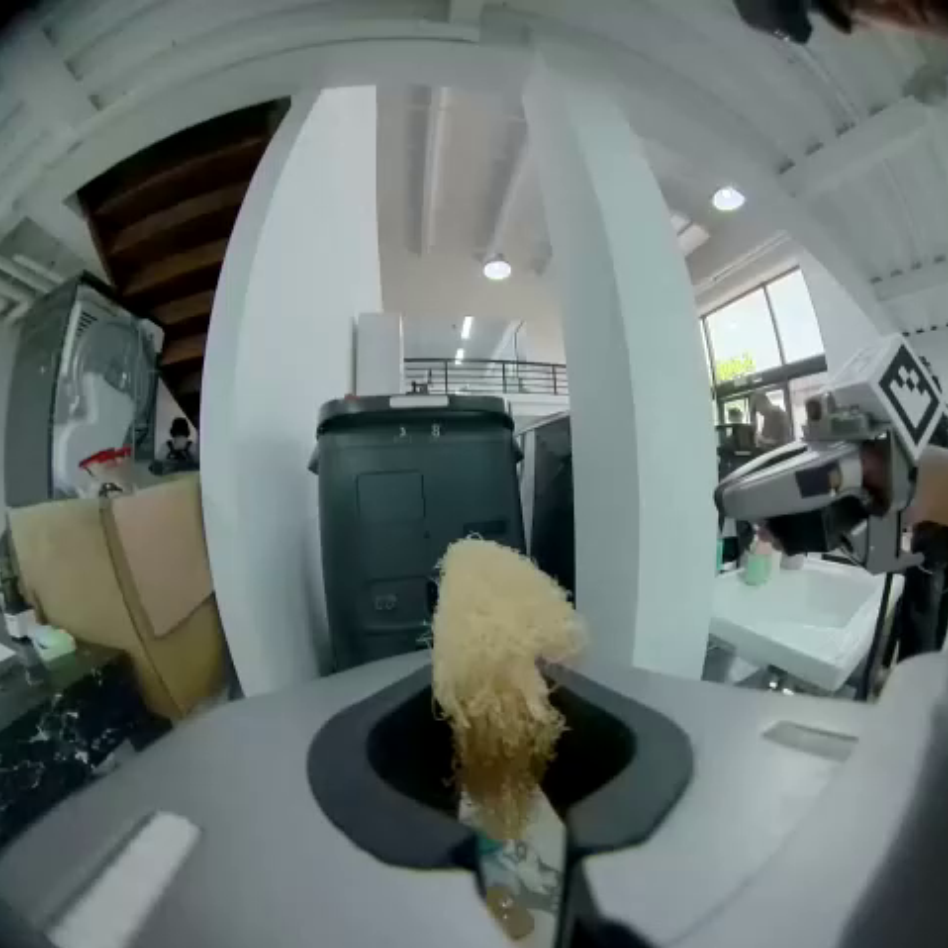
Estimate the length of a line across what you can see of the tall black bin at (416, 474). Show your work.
Actual span ≈ 50.8 cm
Edges: (322, 537), (518, 513)
Apparent span = √((518 - 322)² + (537 - 513)²) = 197 px
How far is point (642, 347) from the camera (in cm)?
46.5
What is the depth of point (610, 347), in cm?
50.4
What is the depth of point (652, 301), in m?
0.467
